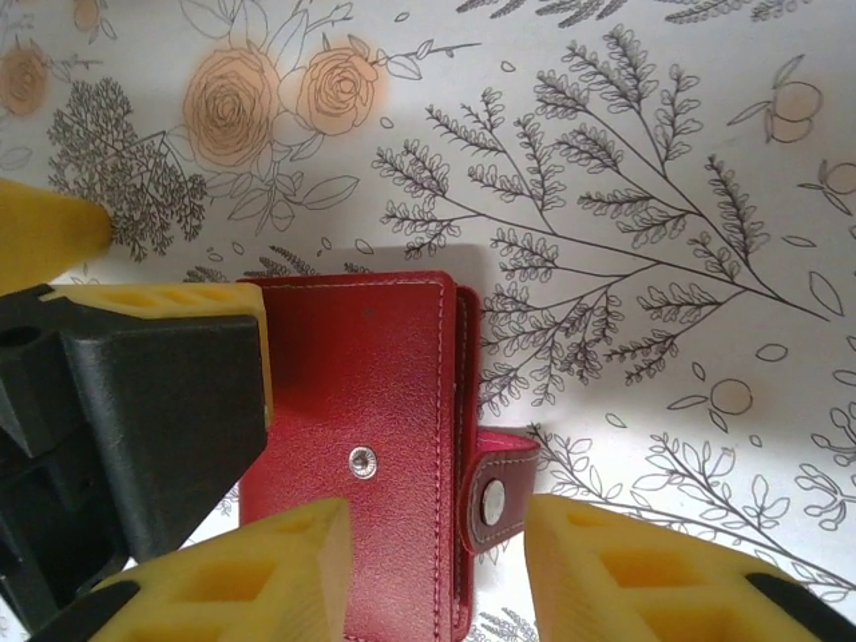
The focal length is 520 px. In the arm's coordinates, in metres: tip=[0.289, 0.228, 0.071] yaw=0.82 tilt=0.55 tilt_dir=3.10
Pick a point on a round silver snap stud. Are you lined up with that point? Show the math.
Round silver snap stud: at (495, 491)
Going straight down, the gripper lands at: (486, 469)
Offset right in the image ≈ 0.001 m
Offset up in the image ≈ -0.006 m
Image right, in the arm's axes = (cos(yaw), sin(yaw)) = (cos(0.82), sin(0.82)) = (0.682, 0.731)
Image up, in the arm's axes = (-sin(yaw), cos(yaw)) = (-0.731, 0.682)
Move = offset right × image right + offset up × image up = 0.001 × (0.682, 0.731) + (-0.006) × (-0.731, 0.682) = (0.005, -0.003) m
New position = tip + move = (0.289, 0.228) + (0.005, -0.003) = (0.294, 0.225) m
Length of the move = √(0.005² + (-0.003)²) = 0.006 m
Lined up (within 0.02 m)? 0.006 < 0.02, so yes
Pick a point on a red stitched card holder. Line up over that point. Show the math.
Red stitched card holder: at (376, 351)
Going straight down, the gripper lands at: (486, 469)
Offset right in the image ≈ -0.032 m
Offset up in the image ≈ 0.027 m
Image right, in the arm's axes = (cos(yaw), sin(yaw)) = (cos(0.82), sin(0.82)) = (0.682, 0.731)
Image up, in the arm's axes = (-sin(yaw), cos(yaw)) = (-0.731, 0.682)
Move = offset right × image right + offset up × image up = -0.032 × (0.682, 0.731) + 0.027 × (-0.731, 0.682) = (-0.042, -0.005) m
New position = tip + move = (0.289, 0.228) + (-0.042, -0.005) = (0.247, 0.223) m
Length of the move = √((-0.042)² + (-0.005)²) = 0.042 m
Already lined up (within 0.02 m)? 0.042 ≥ 0.02, so no
